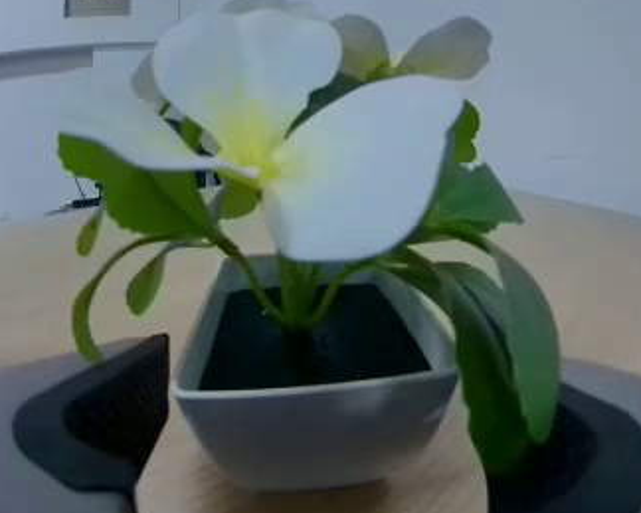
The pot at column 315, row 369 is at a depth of 90 millimeters.
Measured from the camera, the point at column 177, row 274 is 234 millimeters away.
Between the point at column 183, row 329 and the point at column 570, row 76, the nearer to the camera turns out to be the point at column 183, row 329.
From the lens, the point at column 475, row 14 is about 419 millimeters away.
